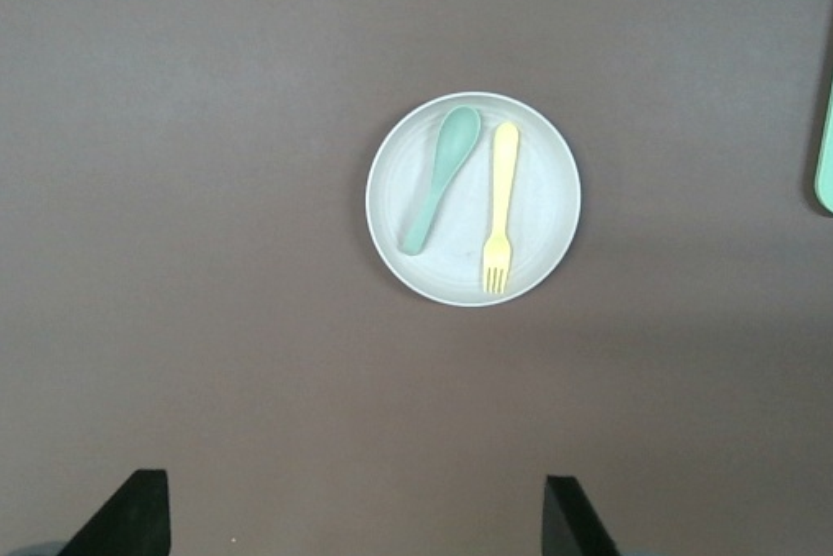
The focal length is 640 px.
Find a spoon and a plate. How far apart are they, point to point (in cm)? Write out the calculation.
Spoon: pixel (459, 132), depth ≈ 58.6 cm
Plate: pixel (445, 273), depth ≈ 62.0 cm
Difference in the image plane ≈ 13.0 cm
Depth difference = 62.0 − 58.6 = 3.4 cm
Straight-line distance = √(difference in the image plane² + depth difference²) = √(13.0² + 3.4²) = 13.4 cm
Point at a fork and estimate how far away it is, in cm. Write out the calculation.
Location: (507, 136)
Edges: (494, 293), (506, 121)
Apparent size = √((506 − 494)² + (293 − 121)²) = 172 px
Real size ≈ 16.2 cm
Distance = focal length × real size ÷ apparent size = 640 × 16.2 ÷ 172 = 60.3 cm
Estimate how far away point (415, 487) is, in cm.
65.8
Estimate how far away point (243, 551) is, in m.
0.68
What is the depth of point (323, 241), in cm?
62.0
